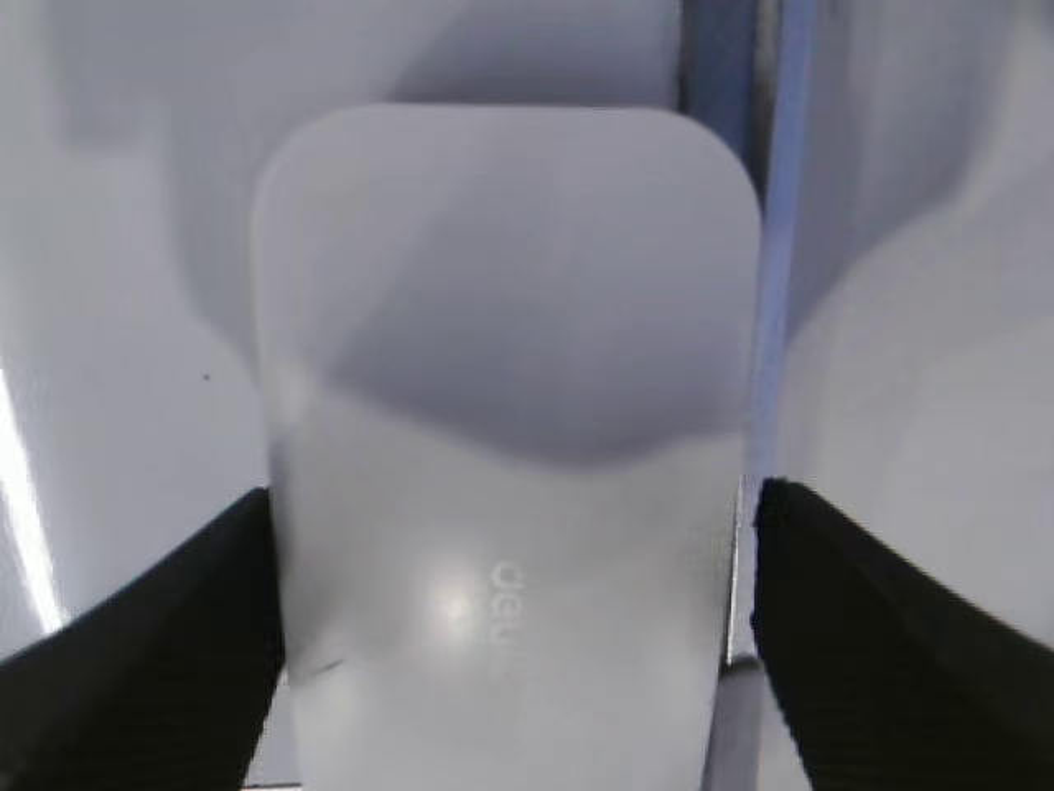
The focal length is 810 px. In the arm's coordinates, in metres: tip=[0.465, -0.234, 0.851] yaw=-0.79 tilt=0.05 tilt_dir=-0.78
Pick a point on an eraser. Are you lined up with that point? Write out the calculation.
Eraser: pixel (503, 445)
Where the gripper would land: (523, 535)
Error right in the picture ≈ -0.004 m
Error up in the picture ≈ 0.023 m
Picture right, in the arm's axes = (cos(yaw), sin(yaw)) = (cos(-0.79), sin(-0.79)) = (0.704, -0.710)
Picture up, in the arm's axes = (-sin(yaw), cos(yaw)) = (0.710, 0.704)
Move = error right * picture right + error up * picture up = -0.004 * (0.704, -0.710) + 0.023 * (0.710, 0.704) = (0.014, 0.019) m
Target = tip + move = (0.465, -0.234) + (0.014, 0.019) = (0.479, -0.215) m
Distance to move = sqrt(0.014^2 + 0.019^2) = 0.024 m
Lined up (within 0.02 m)? 0.024 >= 0.02, so no
